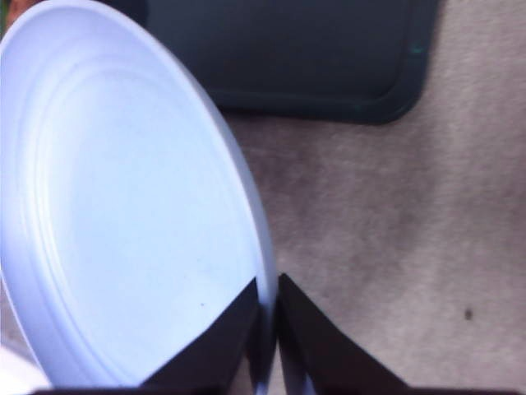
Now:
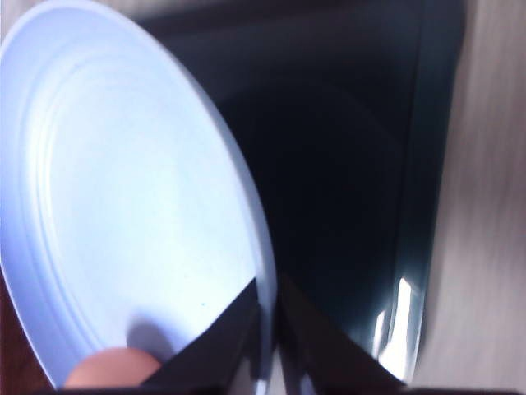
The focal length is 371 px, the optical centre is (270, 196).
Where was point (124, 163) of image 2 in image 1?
out of view
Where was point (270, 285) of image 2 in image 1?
on the gripper
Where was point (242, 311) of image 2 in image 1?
on the gripper
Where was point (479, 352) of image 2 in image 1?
[470, 77]
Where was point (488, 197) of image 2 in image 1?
out of view
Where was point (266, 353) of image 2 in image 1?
on the gripper
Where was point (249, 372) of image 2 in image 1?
on the gripper
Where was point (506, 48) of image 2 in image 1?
out of view
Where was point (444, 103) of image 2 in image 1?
out of view
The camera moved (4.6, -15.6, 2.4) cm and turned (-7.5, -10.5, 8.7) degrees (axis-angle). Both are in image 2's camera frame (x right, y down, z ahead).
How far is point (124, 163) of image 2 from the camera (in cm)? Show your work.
Same point in image 1: out of view, so can't triangulate
Estimated depth ≈ 16.5 cm
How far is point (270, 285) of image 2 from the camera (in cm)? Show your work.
Same point in image 1: it moves with the camera, so can't triangulate
Estimated depth ≈ 10.3 cm
